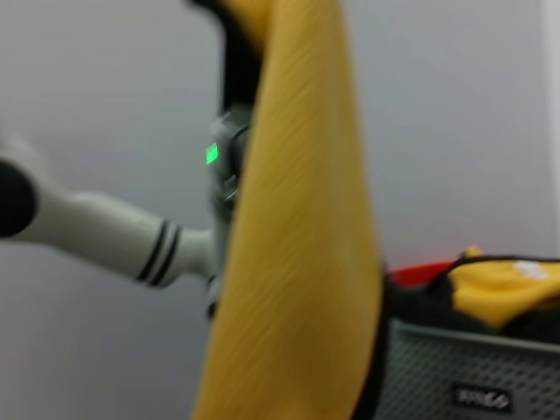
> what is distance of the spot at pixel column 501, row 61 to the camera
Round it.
About 78 centimetres.
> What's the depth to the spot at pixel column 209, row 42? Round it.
About 70 centimetres.
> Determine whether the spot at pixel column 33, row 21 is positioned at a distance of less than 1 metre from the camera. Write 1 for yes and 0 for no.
1
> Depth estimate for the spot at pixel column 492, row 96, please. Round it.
About 78 centimetres.
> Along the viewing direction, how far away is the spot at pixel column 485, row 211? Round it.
About 77 centimetres.
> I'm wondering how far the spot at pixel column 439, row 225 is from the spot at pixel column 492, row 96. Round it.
About 20 centimetres.
